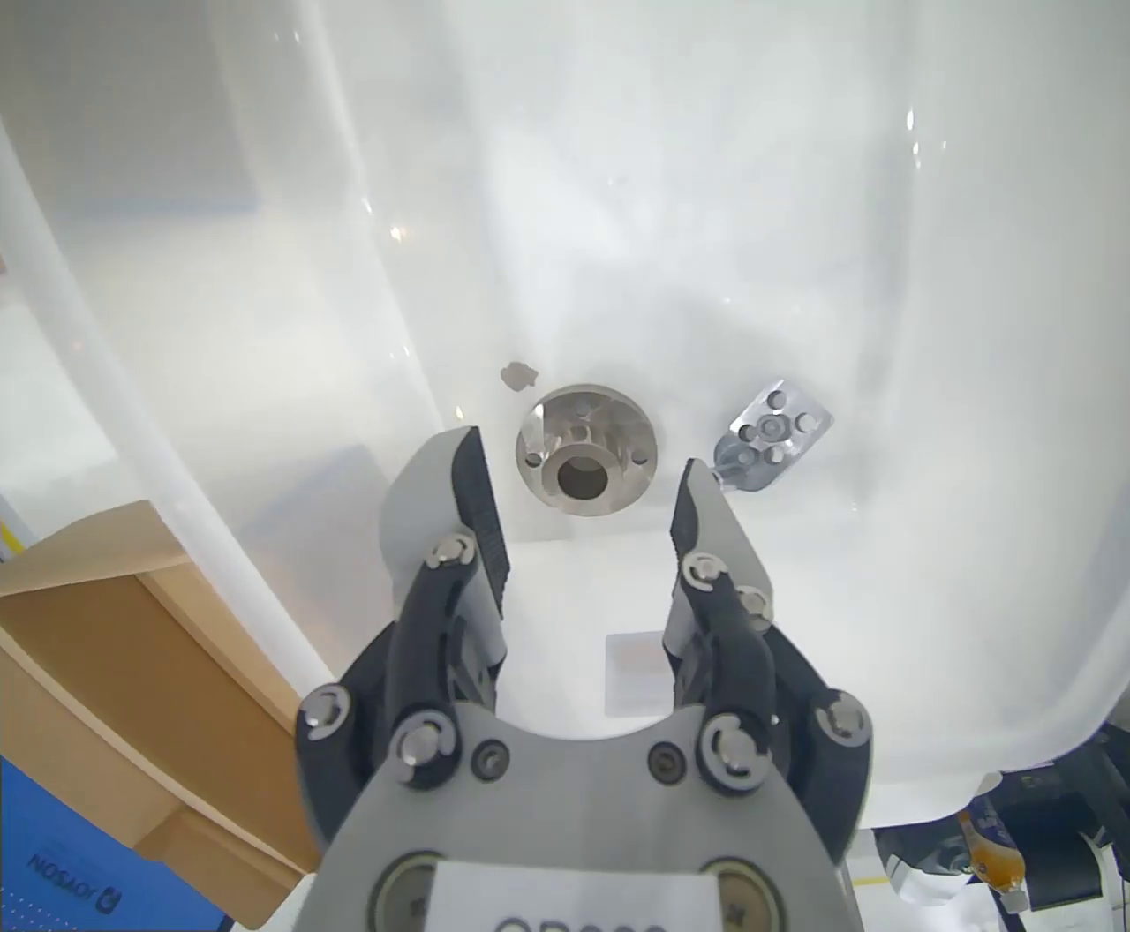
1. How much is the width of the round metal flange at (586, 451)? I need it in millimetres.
51
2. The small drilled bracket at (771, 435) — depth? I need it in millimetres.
154
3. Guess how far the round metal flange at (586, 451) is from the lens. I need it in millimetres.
148
